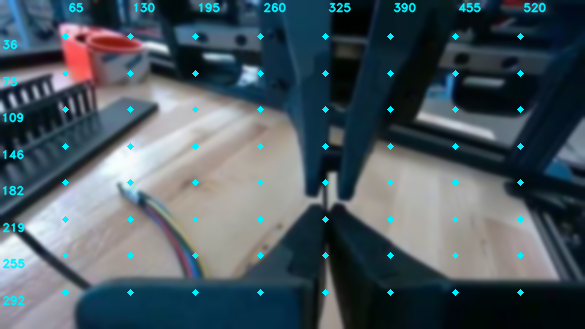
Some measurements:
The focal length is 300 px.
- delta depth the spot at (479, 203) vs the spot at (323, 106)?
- 21.9 centimetres
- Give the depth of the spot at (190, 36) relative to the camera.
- 14.3 centimetres
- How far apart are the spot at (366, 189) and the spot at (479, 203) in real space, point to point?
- 12.7 centimetres
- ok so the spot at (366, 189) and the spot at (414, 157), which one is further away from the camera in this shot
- the spot at (414, 157)
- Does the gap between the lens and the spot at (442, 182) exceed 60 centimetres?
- no
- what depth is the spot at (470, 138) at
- 42.7 centimetres
